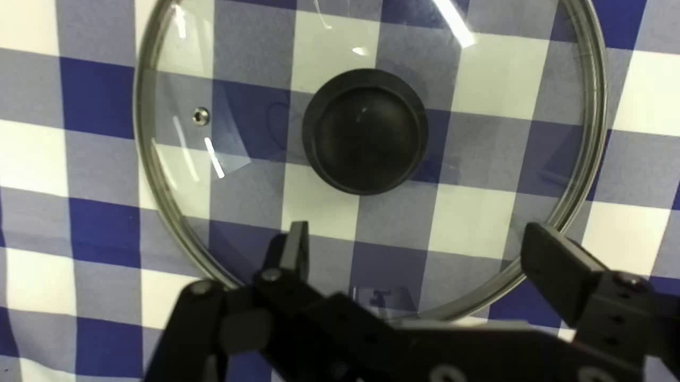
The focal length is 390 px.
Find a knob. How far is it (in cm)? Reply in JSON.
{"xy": [366, 131], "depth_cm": 16.4}
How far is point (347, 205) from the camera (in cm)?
22.9
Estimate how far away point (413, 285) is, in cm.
24.0
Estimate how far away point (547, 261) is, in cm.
14.2
